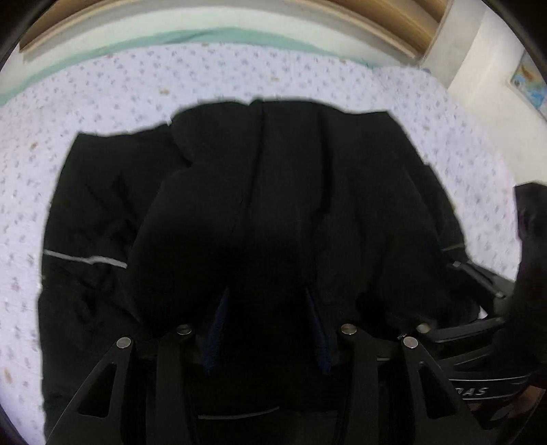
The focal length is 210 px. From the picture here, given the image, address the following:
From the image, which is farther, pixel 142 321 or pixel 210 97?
pixel 210 97

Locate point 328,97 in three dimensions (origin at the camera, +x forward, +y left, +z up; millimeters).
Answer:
(324, -110, 248)

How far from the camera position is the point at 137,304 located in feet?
0.277

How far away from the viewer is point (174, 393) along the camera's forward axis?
0.139 feet

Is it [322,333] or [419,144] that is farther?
[419,144]

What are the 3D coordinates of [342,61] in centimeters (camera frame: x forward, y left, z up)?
(36.5, -17.6, 41.1)

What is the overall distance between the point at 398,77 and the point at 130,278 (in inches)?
24.82

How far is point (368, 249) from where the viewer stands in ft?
0.465

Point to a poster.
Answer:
(529, 81)

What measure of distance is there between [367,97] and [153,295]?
19.20 inches

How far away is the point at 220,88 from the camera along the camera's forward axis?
0.283m

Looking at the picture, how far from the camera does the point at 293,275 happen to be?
114mm

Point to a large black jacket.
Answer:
(273, 191)

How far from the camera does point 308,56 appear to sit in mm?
358

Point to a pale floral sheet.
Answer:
(102, 113)

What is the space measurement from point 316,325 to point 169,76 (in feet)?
1.407

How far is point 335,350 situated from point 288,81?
16.09 inches

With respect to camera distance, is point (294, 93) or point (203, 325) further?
point (294, 93)

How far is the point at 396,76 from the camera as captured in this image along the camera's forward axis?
35.2 cm

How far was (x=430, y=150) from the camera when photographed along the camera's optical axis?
310 mm
